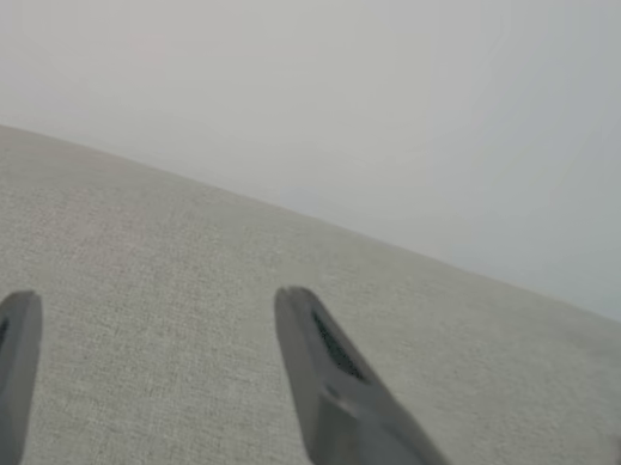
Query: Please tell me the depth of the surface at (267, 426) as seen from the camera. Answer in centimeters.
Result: ~27.7 centimetres
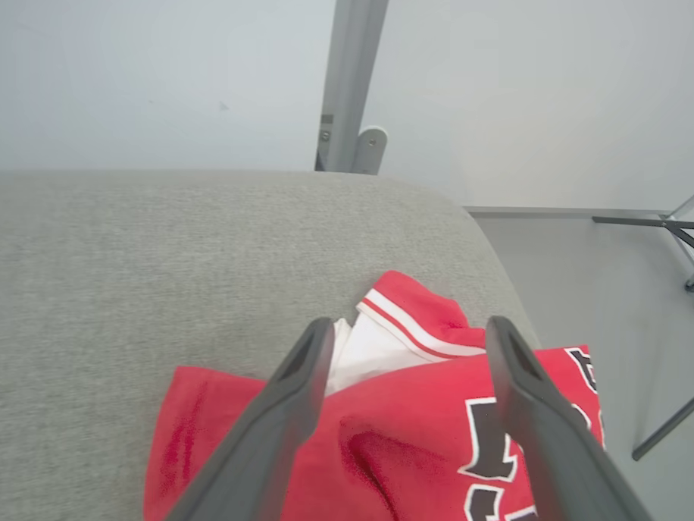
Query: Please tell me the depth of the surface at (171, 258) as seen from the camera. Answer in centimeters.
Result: ~27.2 centimetres
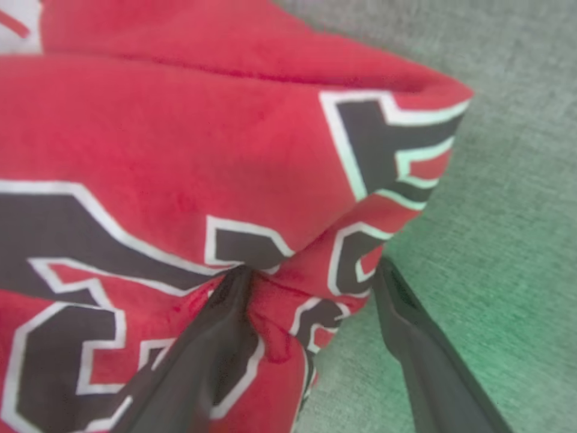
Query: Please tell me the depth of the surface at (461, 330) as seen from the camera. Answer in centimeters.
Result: ~8.6 centimetres
